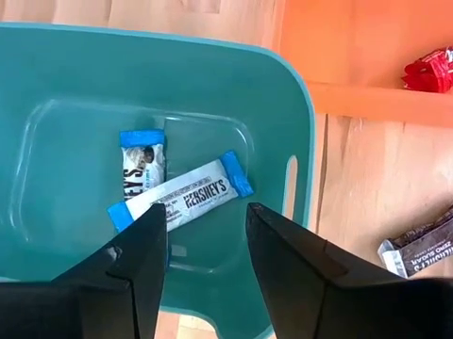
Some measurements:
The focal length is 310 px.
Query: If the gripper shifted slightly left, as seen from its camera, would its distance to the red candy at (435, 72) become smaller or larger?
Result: Larger.
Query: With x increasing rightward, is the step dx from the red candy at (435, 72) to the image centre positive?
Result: No.
